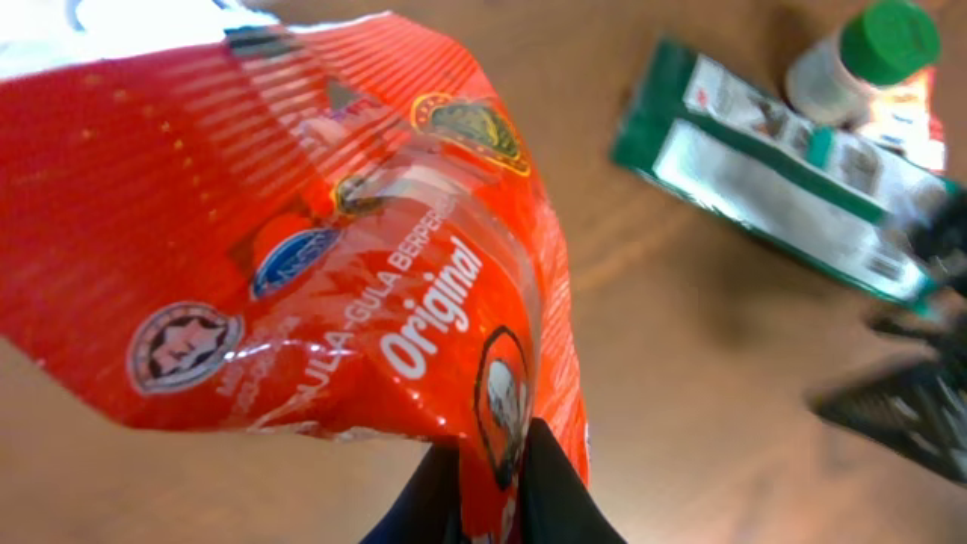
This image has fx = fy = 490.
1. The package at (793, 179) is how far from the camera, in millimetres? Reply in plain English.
The camera sees the package at (793, 179) at a depth of 411 mm.
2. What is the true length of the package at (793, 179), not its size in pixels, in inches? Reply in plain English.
From one end to the other, the package at (793, 179) is roughly 9 in.
